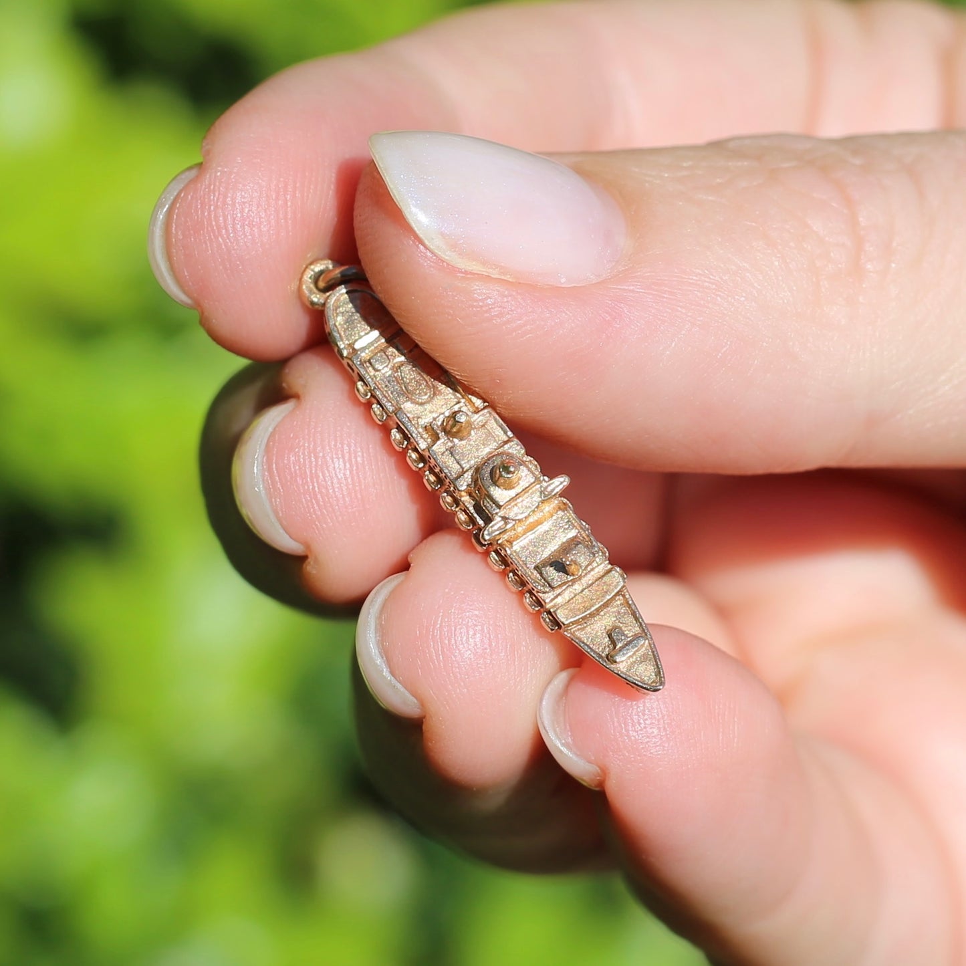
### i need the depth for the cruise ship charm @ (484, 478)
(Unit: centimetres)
8.7 cm

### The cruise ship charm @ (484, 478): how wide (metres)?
0.005 m

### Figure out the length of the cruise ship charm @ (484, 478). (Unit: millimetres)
31 mm

